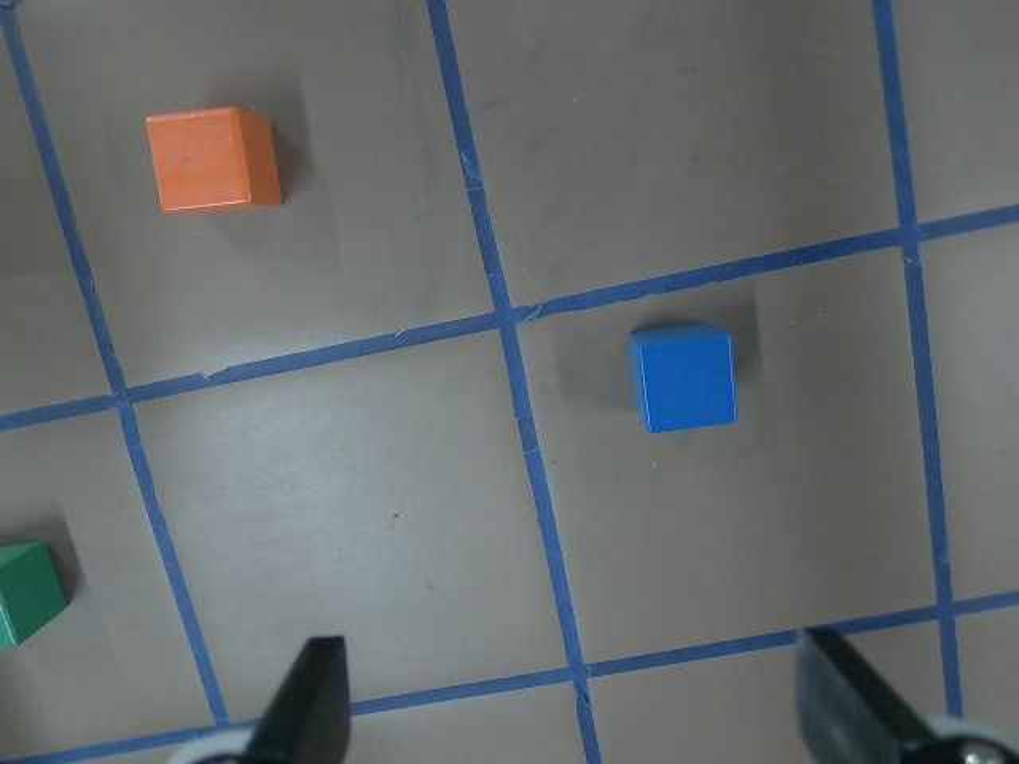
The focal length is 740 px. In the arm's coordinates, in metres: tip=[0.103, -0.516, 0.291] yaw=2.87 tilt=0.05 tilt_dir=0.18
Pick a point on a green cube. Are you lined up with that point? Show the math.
Green cube: at (34, 600)
Where the gripper would land: (555, 412)
Error right in the picture ≈ -0.329 m
Error up in the picture ≈ -0.111 m
Picture right, in the arm's axes = (cos(yaw), sin(yaw)) = (cos(2.87), sin(2.87)) = (-0.963, 0.268)
Picture up, in the arm's axes = (-sin(yaw), cos(yaw)) = (-0.268, -0.963)
Move = error right × picture right + error up × picture up = -0.329 × (-0.963, 0.268) + (-0.111) × (-0.268, -0.963) = (0.347, 0.019) m
Target = tip + move = (0.103, -0.516) + (0.347, 0.019) = (0.450, -0.497) m
Length of the move = √(0.347² + 0.019²) = 0.348 m
Lined up (within 0.02 m)? 0.348 ≥ 0.02, so no
